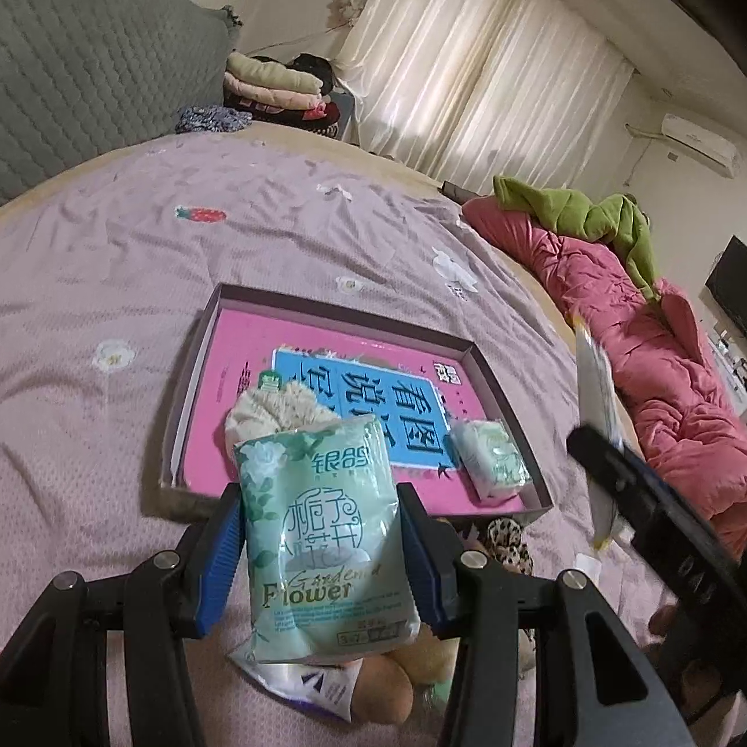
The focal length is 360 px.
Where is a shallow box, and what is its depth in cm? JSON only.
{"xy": [476, 354], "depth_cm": 39.1}
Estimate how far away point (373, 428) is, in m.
0.114
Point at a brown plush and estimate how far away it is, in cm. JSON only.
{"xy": [384, 687], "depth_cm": 13.6}
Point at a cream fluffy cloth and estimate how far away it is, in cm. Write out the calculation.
Location: (268, 409)
Endpoints: (224, 429), (315, 396)
Span in the image = √((315 - 224)² + (429 - 396)²) = 97 px
Real span ≈ 6.7 cm
Depth = focal length × real span / span in the image = 360 × 6.7 / 97 = 24.9 cm
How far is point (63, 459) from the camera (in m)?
0.181
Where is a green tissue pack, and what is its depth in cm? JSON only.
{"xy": [326, 539], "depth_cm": 9.5}
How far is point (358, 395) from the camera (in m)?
0.315
